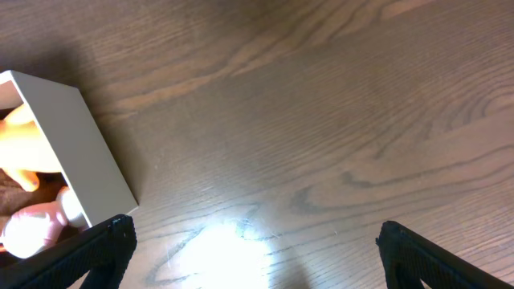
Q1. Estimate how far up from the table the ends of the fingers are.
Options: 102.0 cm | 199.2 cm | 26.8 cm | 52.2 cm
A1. 26.8 cm

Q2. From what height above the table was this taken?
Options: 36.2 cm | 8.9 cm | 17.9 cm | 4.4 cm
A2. 36.2 cm

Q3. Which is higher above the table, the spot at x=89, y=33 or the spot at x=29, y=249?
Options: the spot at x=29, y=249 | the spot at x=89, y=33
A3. the spot at x=29, y=249

